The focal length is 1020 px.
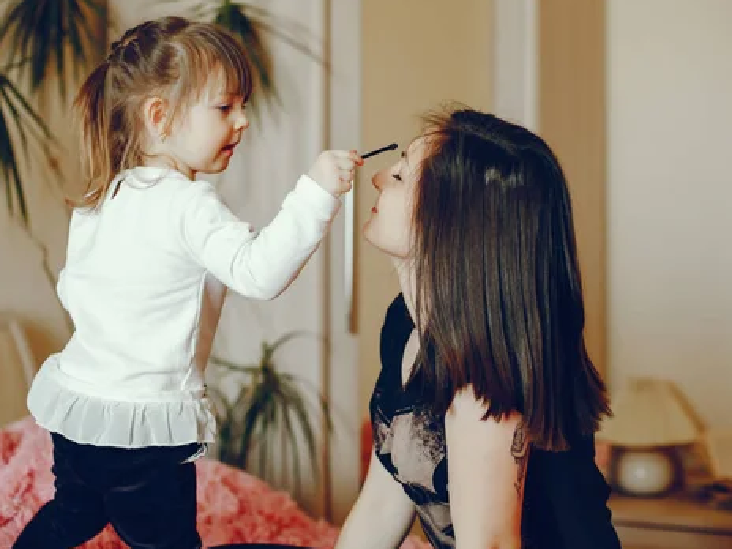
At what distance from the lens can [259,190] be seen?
296 cm

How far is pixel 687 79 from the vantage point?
11.0 ft

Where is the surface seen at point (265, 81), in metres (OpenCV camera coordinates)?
(-0.28, -0.54, 2.87)

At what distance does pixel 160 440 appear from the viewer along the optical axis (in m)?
1.42

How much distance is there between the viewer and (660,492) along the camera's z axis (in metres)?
3.01

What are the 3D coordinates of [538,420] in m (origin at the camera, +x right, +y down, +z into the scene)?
(0.21, 0.18, 1.23)

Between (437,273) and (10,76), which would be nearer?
(437,273)

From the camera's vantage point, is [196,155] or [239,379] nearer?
[196,155]

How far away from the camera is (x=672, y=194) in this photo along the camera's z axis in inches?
133

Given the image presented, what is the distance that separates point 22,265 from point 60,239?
167mm

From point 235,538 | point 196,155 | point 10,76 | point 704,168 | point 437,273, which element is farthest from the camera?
point 704,168

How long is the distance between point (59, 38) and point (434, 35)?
1.46 m

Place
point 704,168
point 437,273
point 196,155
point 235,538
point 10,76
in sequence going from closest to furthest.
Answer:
point 437,273 < point 196,155 < point 235,538 < point 10,76 < point 704,168

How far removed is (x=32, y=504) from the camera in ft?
6.09

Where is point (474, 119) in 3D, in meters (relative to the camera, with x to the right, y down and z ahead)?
(0.14, -0.20, 1.31)

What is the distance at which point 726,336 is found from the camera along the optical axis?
328 cm

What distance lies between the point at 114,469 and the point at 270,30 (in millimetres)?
1755

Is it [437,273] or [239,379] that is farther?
[239,379]

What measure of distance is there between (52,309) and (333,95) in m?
1.00

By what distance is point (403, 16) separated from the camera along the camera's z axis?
364 cm

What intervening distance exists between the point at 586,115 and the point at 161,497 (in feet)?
7.35

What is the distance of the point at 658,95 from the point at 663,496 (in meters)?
1.31

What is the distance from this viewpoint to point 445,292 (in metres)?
1.24
